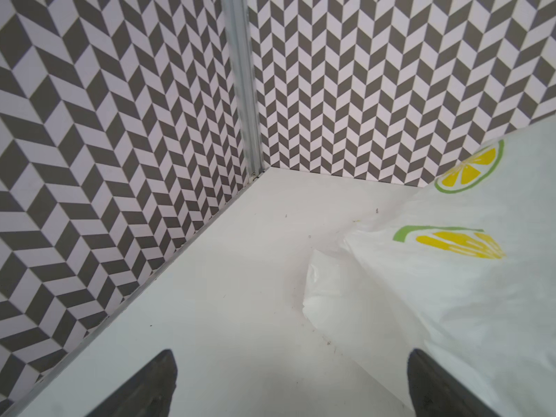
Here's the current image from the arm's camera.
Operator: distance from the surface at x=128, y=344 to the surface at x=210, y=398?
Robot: 10.4 cm
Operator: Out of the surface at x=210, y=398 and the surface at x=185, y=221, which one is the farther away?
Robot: The surface at x=185, y=221
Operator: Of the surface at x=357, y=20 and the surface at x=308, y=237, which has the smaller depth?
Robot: The surface at x=308, y=237
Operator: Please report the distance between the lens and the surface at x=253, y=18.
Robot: 44.0 cm
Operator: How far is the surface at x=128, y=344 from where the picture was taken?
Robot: 22.3 cm
